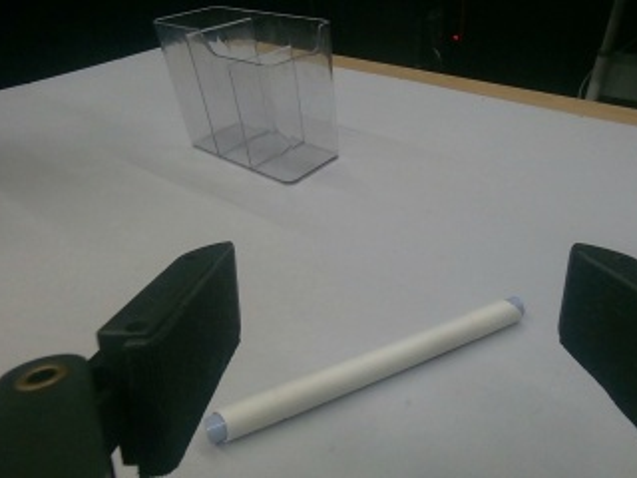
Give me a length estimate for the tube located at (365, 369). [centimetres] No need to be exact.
roughly 14 cm
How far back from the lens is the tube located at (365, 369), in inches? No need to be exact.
roughly 7 in
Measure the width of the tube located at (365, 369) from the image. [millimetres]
roughly 13 mm
